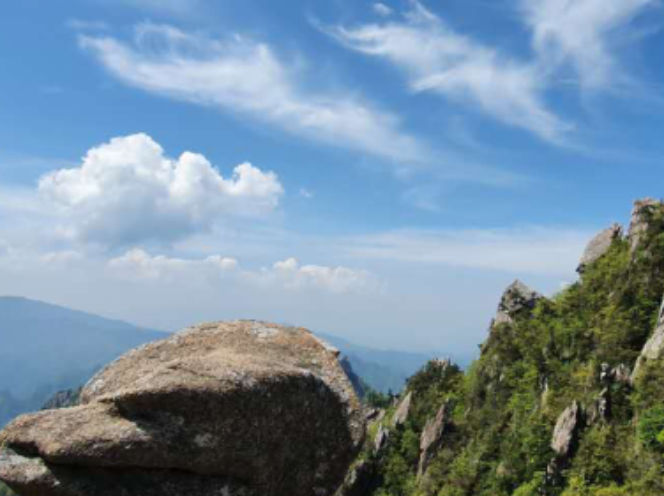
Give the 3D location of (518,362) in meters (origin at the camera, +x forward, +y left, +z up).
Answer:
(75.10, -25.67, -15.73)

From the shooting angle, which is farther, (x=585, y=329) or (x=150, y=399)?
(x=585, y=329)

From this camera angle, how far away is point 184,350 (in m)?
11.3

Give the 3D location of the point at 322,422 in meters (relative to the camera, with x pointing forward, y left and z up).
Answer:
(10.09, 0.00, -2.91)

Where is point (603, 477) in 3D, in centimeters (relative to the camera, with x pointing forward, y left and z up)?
(4316, -2190, -1864)

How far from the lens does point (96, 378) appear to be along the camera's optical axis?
10112 mm

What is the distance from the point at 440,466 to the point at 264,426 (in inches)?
2666

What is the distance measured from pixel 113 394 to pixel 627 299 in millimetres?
67571

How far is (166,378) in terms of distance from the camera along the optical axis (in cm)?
915

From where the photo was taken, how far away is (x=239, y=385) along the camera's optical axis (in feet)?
30.5

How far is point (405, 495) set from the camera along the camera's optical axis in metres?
76.1

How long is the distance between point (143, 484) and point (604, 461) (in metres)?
45.2

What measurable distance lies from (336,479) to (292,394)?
198 centimetres

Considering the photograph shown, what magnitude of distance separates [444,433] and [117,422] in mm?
72686

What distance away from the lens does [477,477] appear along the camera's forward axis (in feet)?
206

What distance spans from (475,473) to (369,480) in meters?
23.0

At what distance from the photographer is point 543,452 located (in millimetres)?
54030

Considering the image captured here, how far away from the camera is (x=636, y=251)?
69.2 metres

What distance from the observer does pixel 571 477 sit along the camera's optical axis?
150 feet
